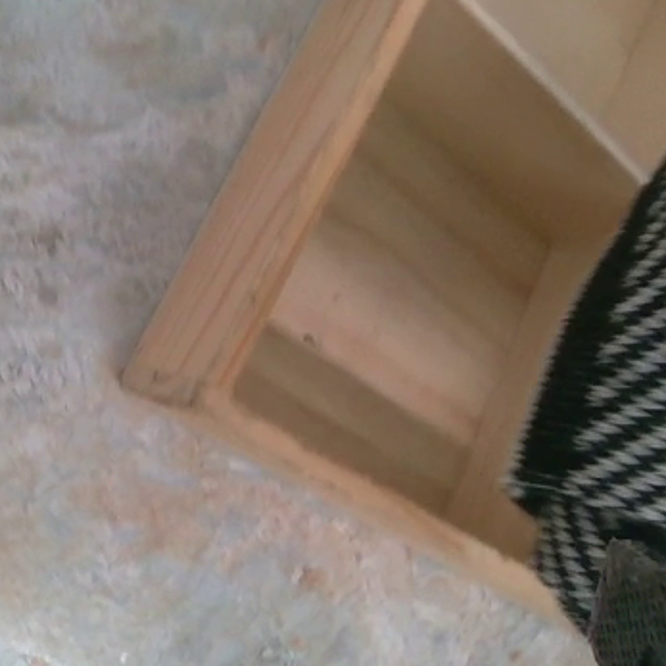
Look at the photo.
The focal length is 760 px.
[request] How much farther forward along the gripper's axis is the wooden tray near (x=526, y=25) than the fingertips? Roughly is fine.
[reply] 8 inches.
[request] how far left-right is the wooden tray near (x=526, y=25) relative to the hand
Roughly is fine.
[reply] Right 4 inches.
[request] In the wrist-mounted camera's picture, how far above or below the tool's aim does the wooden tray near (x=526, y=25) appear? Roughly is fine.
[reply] Up 2 inches.
